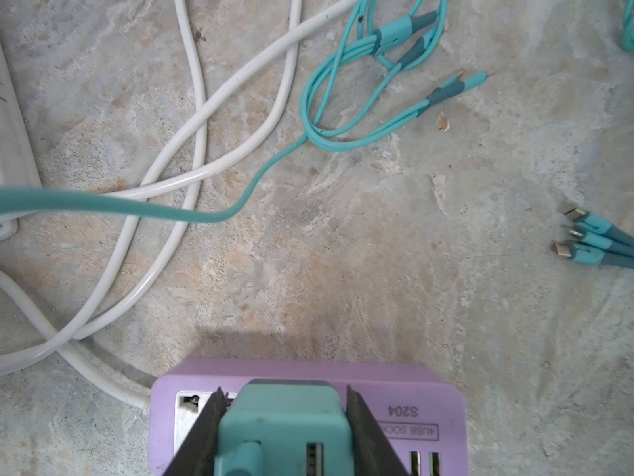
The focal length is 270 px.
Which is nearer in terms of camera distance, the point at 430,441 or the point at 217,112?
the point at 430,441

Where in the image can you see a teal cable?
(168,212)

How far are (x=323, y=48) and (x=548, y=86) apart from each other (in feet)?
0.472

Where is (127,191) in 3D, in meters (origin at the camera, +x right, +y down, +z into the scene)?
(-0.126, -0.029, 0.166)

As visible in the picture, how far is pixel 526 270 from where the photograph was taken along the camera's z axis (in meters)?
0.175

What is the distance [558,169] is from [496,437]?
0.155 meters

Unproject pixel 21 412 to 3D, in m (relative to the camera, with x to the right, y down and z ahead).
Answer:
(-0.196, 0.107, 0.148)

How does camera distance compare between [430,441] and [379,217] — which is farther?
[379,217]

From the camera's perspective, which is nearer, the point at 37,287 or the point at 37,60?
the point at 37,287

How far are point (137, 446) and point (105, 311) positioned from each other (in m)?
0.083

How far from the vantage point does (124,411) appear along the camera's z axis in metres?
0.152

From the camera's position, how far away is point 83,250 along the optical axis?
0.165 m

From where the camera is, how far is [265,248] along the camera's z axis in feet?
0.557

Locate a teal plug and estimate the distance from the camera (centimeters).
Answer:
(283,415), 7.6 centimeters

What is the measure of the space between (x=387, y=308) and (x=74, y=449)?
218mm

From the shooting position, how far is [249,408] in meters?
0.078

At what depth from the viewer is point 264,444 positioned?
7.2 centimetres

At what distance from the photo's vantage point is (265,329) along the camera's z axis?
16.3 centimetres

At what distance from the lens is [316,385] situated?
10.4 centimetres
